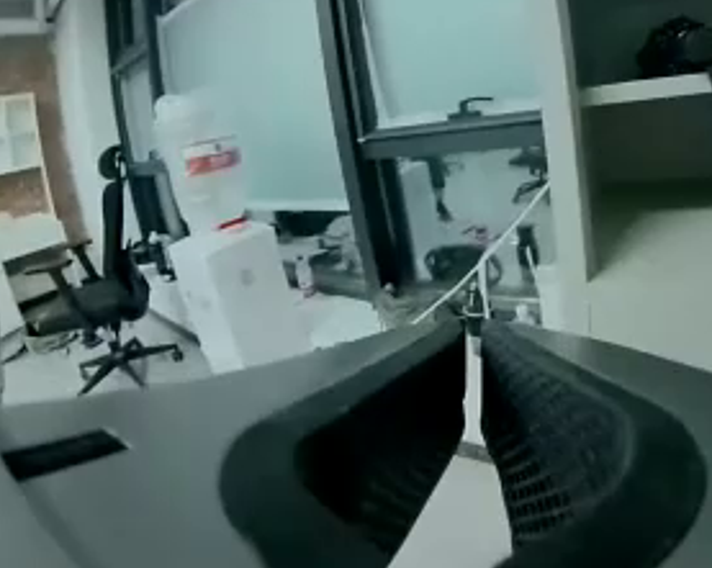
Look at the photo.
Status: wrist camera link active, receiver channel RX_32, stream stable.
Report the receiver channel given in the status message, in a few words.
Receiver channel RX_32
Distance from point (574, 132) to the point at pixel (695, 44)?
15 centimeters
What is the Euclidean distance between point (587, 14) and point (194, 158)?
121 centimeters
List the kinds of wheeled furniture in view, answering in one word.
Chair
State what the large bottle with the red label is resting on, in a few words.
A white water dispenser
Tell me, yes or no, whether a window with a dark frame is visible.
Yes, a window with a dark frame is visible.
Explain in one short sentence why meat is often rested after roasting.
Resting lets the juices redistribute so the meat stays moist when cut.
